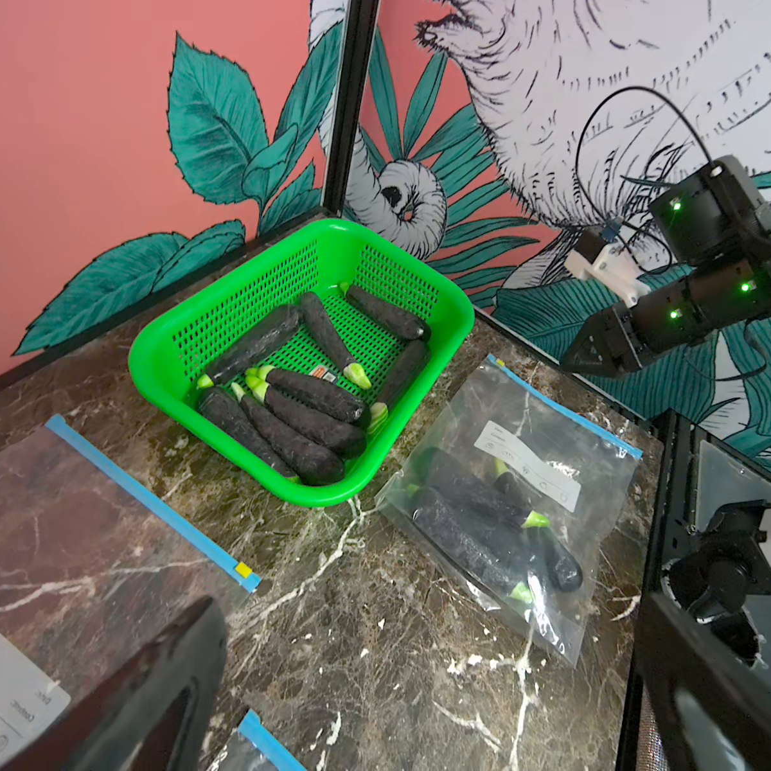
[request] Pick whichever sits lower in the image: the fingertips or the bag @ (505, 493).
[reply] the fingertips
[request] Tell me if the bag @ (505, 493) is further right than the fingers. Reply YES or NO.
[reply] YES
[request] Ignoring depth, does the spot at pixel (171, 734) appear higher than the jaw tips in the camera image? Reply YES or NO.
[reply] NO
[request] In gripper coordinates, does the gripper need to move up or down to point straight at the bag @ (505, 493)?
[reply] down
